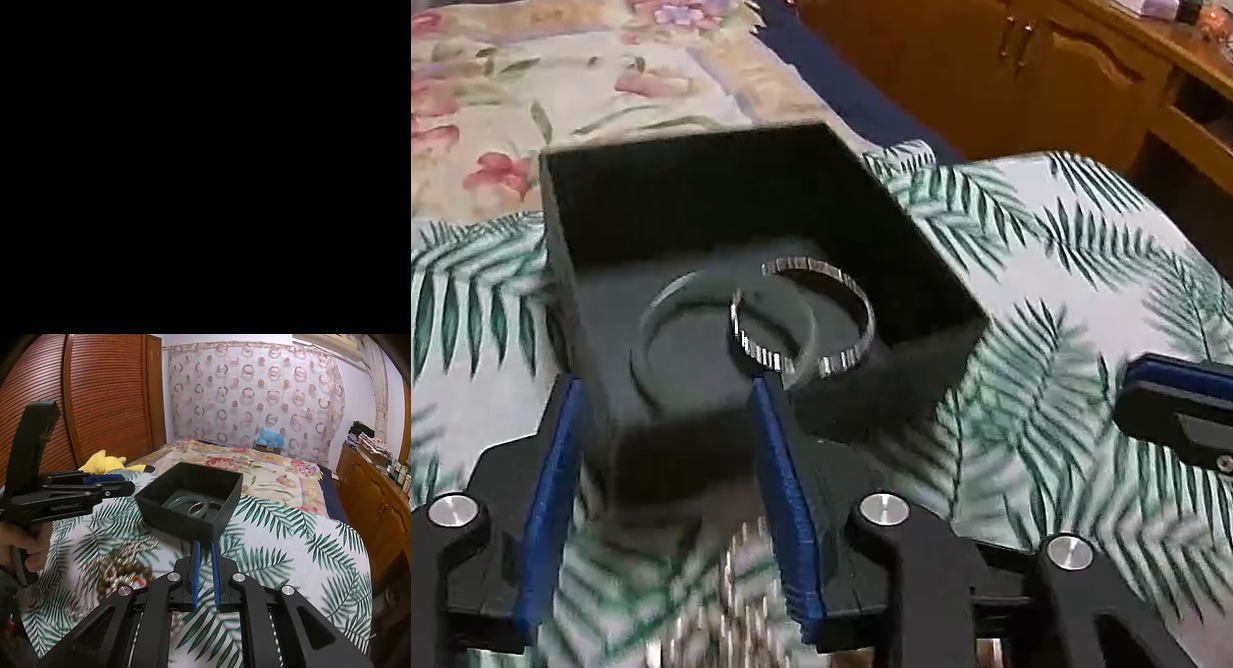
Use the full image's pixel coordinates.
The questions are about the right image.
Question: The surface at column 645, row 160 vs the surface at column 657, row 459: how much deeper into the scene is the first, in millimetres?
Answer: Approximately 65 mm

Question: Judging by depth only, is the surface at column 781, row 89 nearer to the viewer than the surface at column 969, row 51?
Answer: Yes

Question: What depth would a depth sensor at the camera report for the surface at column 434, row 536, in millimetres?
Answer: Approximately 66 mm

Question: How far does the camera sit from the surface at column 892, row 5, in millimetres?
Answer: Approximately 1603 mm

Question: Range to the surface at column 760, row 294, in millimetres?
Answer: Approximately 262 mm

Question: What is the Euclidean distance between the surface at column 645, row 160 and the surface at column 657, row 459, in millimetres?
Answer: Approximately 126 mm

